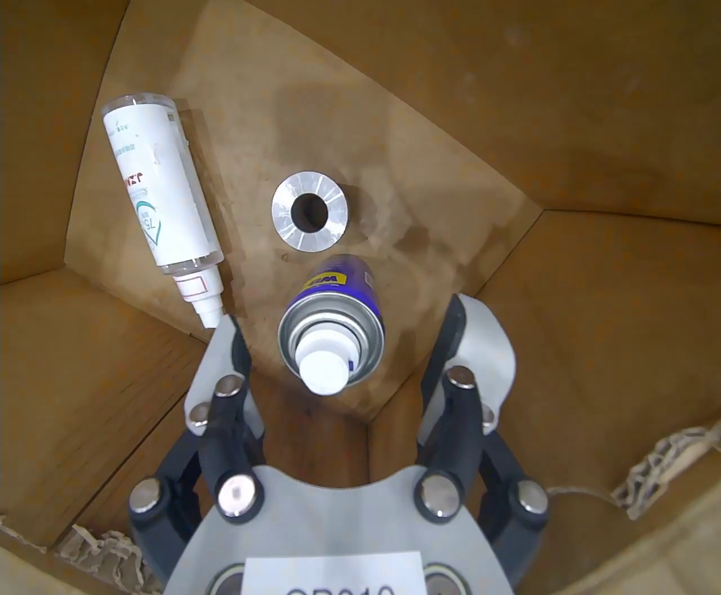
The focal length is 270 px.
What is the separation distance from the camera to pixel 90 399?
0.480ft

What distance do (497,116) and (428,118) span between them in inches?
2.04

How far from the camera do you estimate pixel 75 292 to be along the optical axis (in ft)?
0.639

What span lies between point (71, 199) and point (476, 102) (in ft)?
0.907

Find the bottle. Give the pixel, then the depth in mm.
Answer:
[160, 191], 149 mm

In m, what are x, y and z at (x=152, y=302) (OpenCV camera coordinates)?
(-0.164, 0.009, 0.213)

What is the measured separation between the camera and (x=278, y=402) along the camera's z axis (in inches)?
8.45

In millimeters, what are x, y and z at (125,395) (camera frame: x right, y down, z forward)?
(-141, 64, 159)

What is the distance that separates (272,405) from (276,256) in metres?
0.114

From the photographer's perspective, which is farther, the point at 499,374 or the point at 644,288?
the point at 644,288

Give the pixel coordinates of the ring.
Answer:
[309, 239]

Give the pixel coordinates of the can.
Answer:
(338, 305)

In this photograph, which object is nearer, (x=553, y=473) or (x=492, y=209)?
(x=553, y=473)

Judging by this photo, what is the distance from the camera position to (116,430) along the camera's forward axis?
0.466ft

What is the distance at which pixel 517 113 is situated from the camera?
0.112 metres

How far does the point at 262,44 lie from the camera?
0.506 feet

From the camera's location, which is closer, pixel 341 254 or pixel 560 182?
pixel 560 182

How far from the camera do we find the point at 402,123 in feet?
0.547

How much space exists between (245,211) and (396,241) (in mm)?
107

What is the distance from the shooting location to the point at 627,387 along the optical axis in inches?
3.54
